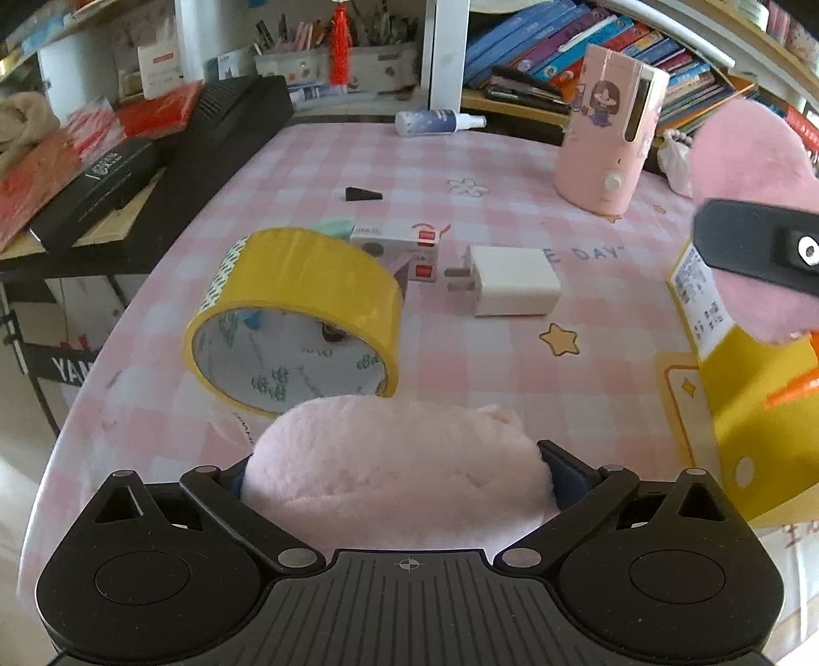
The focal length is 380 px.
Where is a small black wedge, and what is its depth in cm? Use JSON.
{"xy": [362, 194], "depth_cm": 30.7}
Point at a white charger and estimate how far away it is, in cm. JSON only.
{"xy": [512, 282], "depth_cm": 21.3}
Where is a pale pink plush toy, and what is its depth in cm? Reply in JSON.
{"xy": [394, 471], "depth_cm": 9.4}
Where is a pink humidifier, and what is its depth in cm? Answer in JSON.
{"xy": [608, 143], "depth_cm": 27.0}
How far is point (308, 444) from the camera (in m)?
0.098
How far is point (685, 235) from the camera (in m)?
0.332
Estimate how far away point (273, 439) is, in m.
0.102
